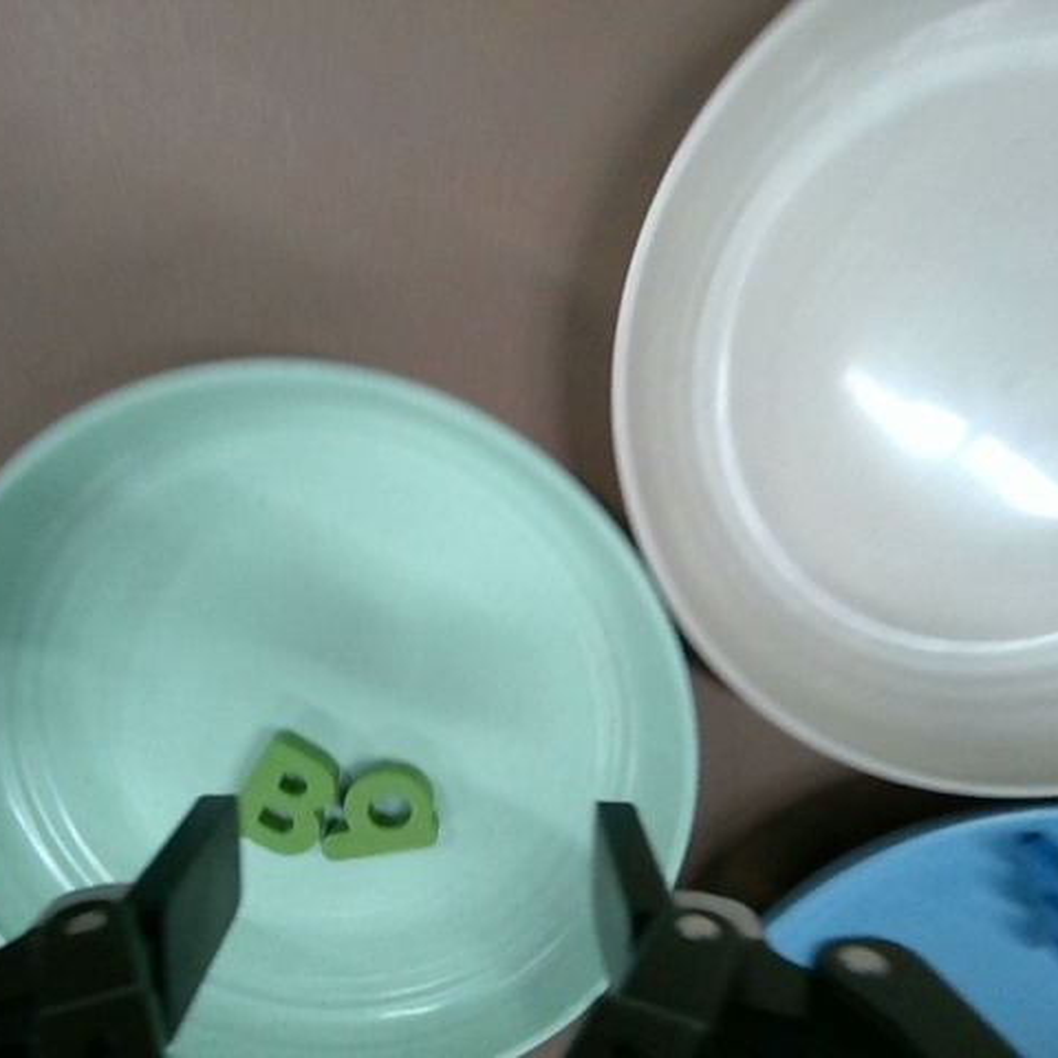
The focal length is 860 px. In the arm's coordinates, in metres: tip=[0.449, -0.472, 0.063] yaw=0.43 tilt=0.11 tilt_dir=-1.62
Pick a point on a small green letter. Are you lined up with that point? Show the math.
Small green letter: at (391, 816)
Spot straight below the gripper: (442, 730)
Offset right in the picture ~ -0.014 m
Offset up in the picture ~ -0.023 m
Picture right, in the arm's axes = (cos(yaw), sin(yaw)) = (cos(0.43), sin(0.43)) = (0.909, 0.417)
Picture up, in the arm's axes = (-sin(yaw), cos(yaw)) = (-0.417, 0.909)
Move = offset right * picture right + offset up * picture up = -0.014 * (0.909, 0.417) + (-0.023) * (-0.417, 0.909) = (-0.003, -0.027) m
Target = tip + move = (0.449, -0.472) + (-0.003, -0.027) = (0.446, -0.499) m
Length of the move = sqrt((-0.003)**2 + (-0.027)**2) = 0.027 m
Lined up (within 0.02 m)? 0.027 >= 0.02, so no
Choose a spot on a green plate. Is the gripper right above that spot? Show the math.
Green plate: at (250, 549)
Spot straight below the gripper: (442, 730)
Offset right in the picture ~ -0.048 m
Offset up in the picture ~ 0.049 m
Picture right, in the arm's axes = (cos(yaw), sin(yaw)) = (cos(0.43), sin(0.43)) = (0.909, 0.417)
Picture up, in the arm's axes = (-sin(yaw), cos(yaw)) = (-0.417, 0.909)
Move = offset right * picture right + offset up * picture up = -0.048 * (0.909, 0.417) + 0.049 * (-0.417, 0.909) = (-0.064, 0.025) m
Target = tip + move = (0.449, -0.472) + (-0.064, 0.025) = (0.385, -0.447) m
Length of the move = sqrt((-0.064)**2 + 0.025**2) = 0.069 m
Lined up (within 0.02 m)? 0.069 >= 0.02, so no
